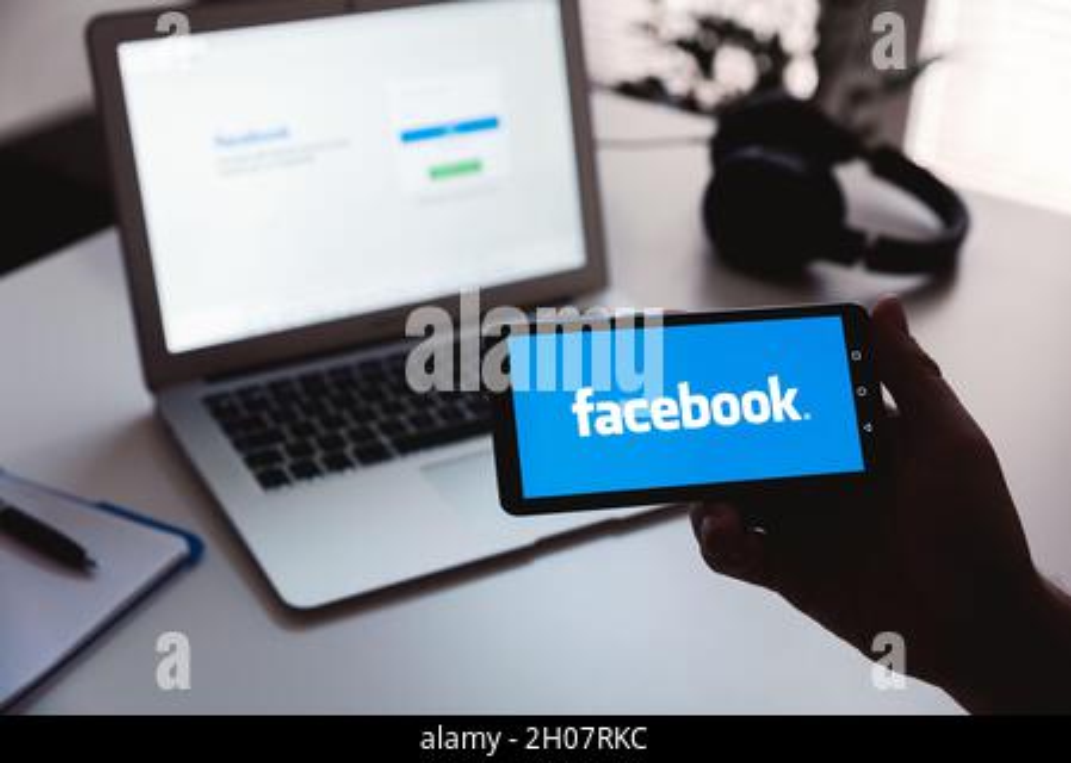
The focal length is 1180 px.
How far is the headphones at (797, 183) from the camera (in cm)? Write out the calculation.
Opposite edges: (701, 210), (968, 211)
Real size ≈ 24.4 cm
Size in the image = √((968 − 701)² + (211 − 210)²) = 267 px
Distance = focal length × real size ÷ size in the image = 1180 × 24.4 ÷ 267 = 107.8 cm
